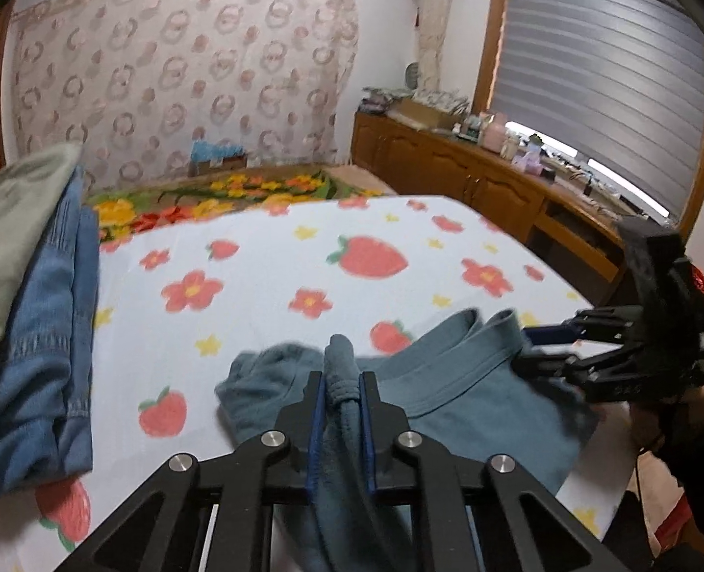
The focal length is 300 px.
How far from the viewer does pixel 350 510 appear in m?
0.098

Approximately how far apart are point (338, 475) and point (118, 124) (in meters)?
2.006

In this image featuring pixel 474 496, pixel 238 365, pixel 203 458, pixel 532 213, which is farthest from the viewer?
pixel 532 213

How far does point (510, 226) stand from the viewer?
1.312 metres

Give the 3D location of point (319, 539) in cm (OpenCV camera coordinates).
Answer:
(-1.3, 10.8, 9.6)

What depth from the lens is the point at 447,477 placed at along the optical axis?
0.191 feet

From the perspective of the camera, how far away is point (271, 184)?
116.7 centimetres

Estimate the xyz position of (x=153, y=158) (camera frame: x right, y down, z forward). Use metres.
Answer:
(-1.193, -0.807, 1.444)

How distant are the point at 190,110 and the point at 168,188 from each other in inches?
31.20

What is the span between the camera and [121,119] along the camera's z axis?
1.178 m

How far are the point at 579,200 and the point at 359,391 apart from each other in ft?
5.316

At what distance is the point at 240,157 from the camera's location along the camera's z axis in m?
1.593

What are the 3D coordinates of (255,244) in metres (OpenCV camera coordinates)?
(-0.097, -0.043, 0.295)

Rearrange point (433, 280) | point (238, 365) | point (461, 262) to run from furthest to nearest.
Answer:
1. point (461, 262)
2. point (433, 280)
3. point (238, 365)

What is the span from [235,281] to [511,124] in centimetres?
197.6

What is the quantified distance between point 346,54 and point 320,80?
0.924ft

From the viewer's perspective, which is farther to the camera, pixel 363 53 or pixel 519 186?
pixel 363 53

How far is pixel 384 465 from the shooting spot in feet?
0.221

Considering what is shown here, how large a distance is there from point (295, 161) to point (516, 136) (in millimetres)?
1432

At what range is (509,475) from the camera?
5.7cm

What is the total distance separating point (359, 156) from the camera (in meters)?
2.086

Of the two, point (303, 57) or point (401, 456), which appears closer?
point (401, 456)

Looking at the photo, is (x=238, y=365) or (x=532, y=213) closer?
(x=238, y=365)
